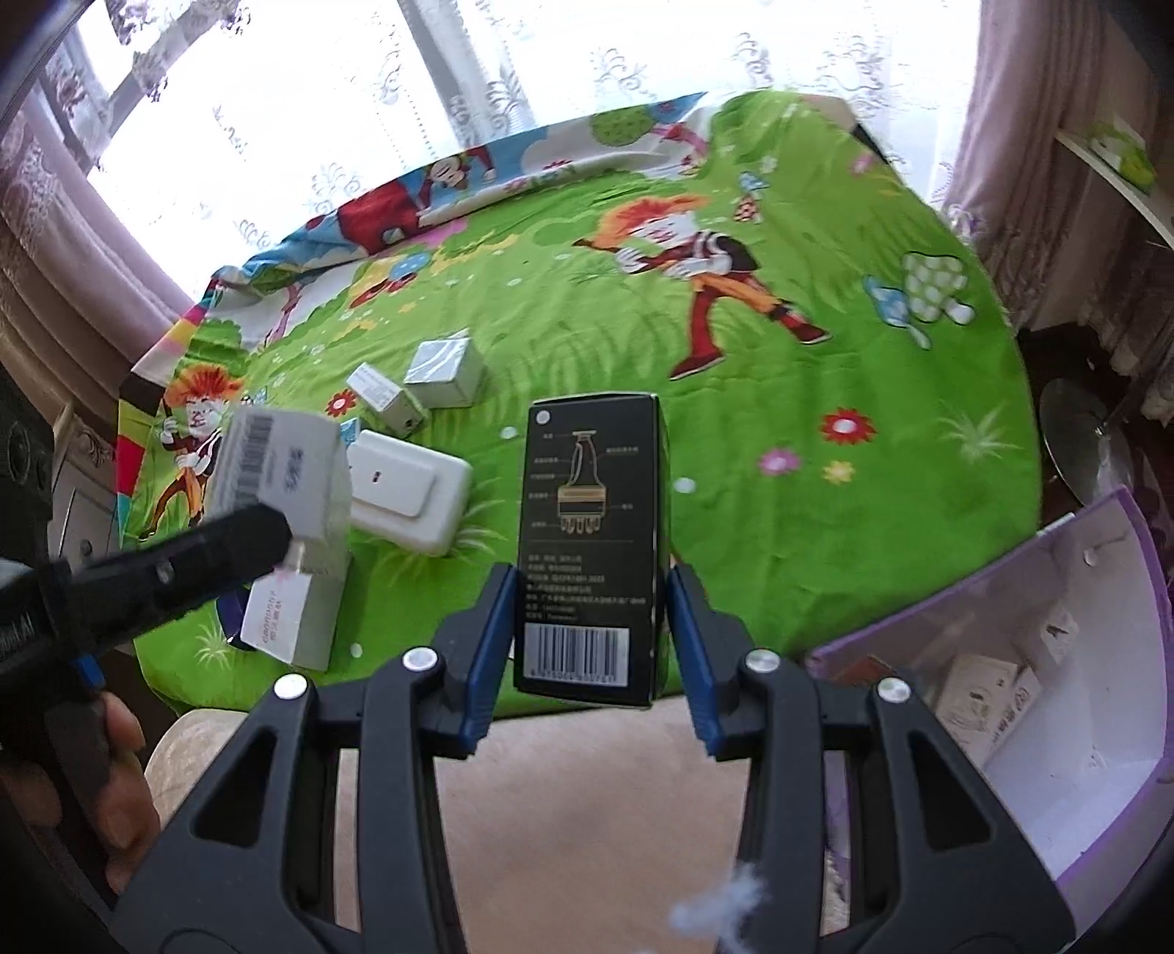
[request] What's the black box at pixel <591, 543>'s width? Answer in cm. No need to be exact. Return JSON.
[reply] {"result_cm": 4}
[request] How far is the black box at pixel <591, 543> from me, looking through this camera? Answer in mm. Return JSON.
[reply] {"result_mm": 114}
